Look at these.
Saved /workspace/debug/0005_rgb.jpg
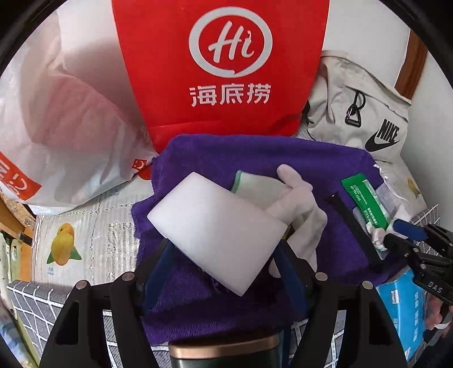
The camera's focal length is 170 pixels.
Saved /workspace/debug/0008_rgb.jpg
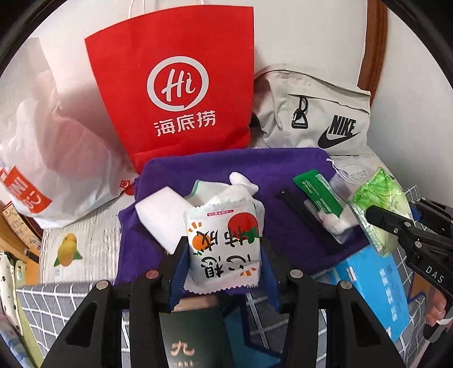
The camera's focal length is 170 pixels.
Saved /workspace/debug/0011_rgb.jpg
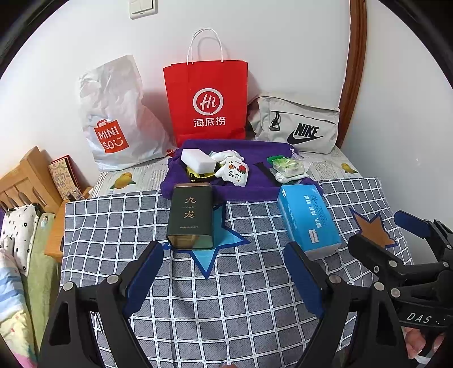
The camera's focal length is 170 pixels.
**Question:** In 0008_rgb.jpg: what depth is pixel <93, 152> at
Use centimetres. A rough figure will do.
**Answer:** Roughly 21 cm.

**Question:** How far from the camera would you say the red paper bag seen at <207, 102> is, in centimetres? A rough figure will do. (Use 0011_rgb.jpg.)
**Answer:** 44 cm, roughly.

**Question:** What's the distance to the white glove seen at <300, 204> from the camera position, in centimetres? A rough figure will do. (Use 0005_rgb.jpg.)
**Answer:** Somewhere near 14 cm.

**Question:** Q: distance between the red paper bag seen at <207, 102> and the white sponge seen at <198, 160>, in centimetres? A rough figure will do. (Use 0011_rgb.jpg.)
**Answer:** Roughly 19 cm in a straight line.

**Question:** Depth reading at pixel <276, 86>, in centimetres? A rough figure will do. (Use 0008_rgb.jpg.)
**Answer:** I'd say 26 cm.

